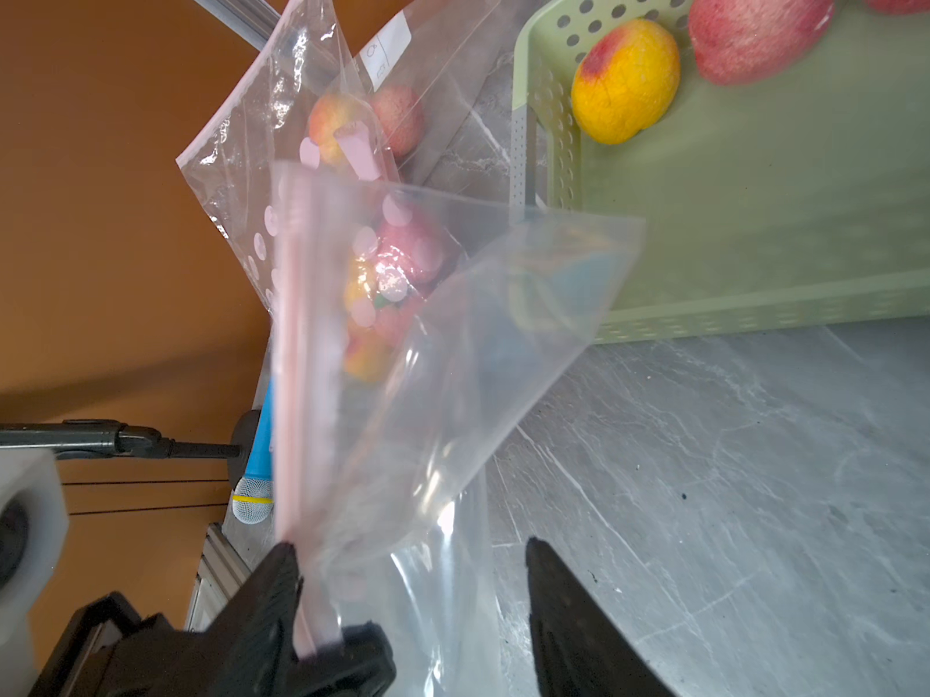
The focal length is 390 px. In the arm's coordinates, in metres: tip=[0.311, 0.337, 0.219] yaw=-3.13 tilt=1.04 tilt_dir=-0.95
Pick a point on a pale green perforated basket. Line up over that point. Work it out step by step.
Pale green perforated basket: pixel (800, 182)
Going straight down, the gripper lands at: (648, 517)
Error right in the picture ≈ 0.103 m
Error up in the picture ≈ 0.163 m
Picture right, in the arm's axes = (cos(yaw), sin(yaw)) = (cos(-3.13), sin(-3.13)) = (-1.000, -0.012)
Picture up, in the arm's axes = (-sin(yaw), cos(yaw)) = (0.012, -1.000)
Move = error right × picture right + error up × picture up = 0.103 × (-1.000, -0.012) + 0.163 × (0.012, -1.000) = (-0.101, -0.164) m
Goal = tip + move = (0.311, 0.337) + (-0.101, -0.164) = (0.210, 0.173) m
Distance to move = √((-0.101)² + (-0.164)²) = 0.193 m
Already lined up (within 0.02 m)? 0.193 ≥ 0.02, so no
